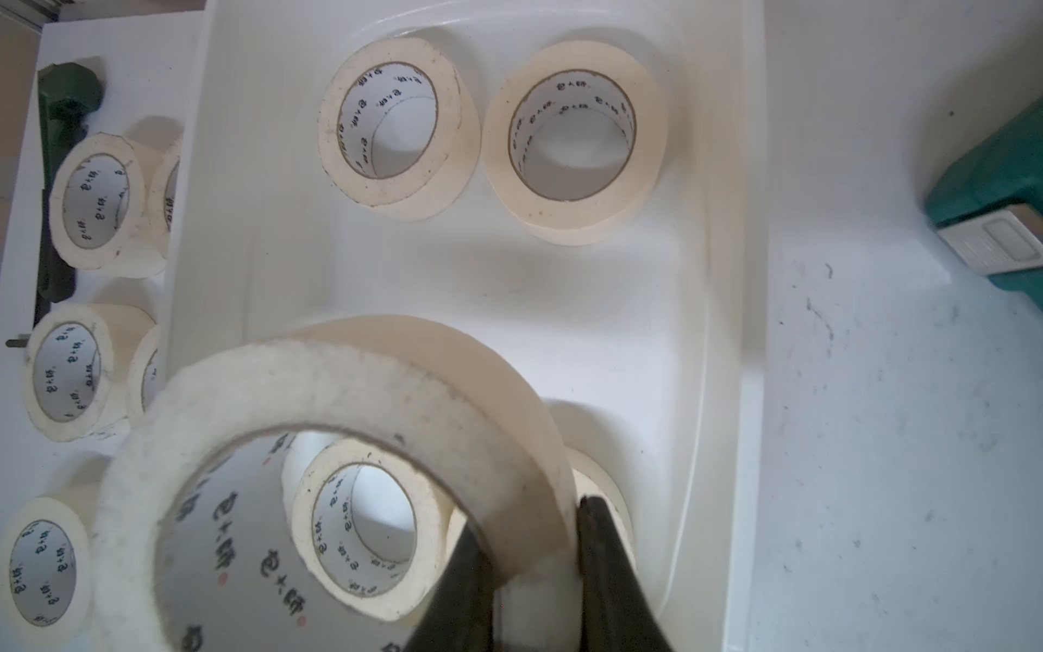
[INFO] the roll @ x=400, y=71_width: 0.124 m
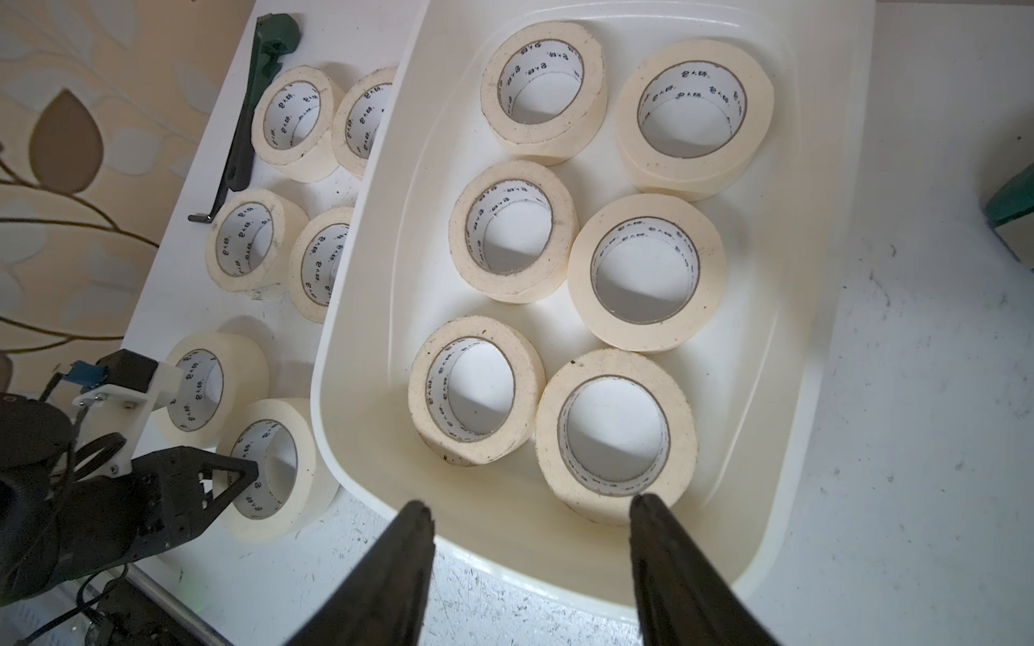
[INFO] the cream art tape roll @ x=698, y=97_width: 0.116 m
